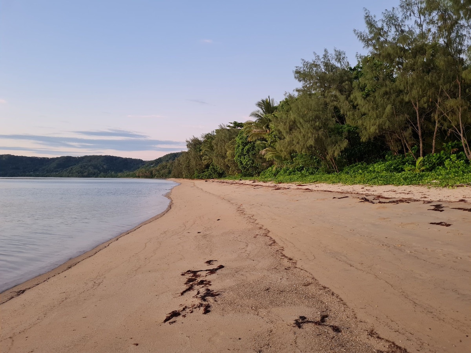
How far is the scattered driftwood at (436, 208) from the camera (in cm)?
681.8
